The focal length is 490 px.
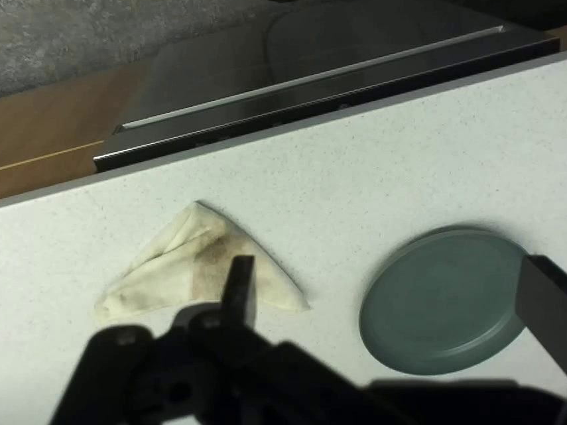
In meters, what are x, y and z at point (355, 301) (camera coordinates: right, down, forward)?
(0.100, 0.125, 0.682)

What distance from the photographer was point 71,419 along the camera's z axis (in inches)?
3.38

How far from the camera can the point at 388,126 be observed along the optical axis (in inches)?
21.64

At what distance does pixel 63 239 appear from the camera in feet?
1.93

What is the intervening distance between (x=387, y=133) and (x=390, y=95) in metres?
0.08

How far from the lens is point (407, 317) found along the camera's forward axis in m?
0.70

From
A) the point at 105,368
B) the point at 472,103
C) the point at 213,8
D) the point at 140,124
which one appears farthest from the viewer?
the point at 213,8

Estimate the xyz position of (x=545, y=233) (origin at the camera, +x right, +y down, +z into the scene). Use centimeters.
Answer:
(35.2, 2.9, 65.0)

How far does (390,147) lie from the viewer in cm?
56.3

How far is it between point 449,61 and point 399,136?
12.6cm

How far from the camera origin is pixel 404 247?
2.099 feet

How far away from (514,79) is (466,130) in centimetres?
7.3

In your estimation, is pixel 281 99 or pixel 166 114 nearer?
pixel 281 99

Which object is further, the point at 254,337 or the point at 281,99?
the point at 281,99

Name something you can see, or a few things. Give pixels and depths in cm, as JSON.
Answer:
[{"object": "creased towel", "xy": [165, 281], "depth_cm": 63.0}]

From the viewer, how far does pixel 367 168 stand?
1.887ft

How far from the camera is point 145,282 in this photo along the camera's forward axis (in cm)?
62.8

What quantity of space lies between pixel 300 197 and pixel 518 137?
26.7 cm
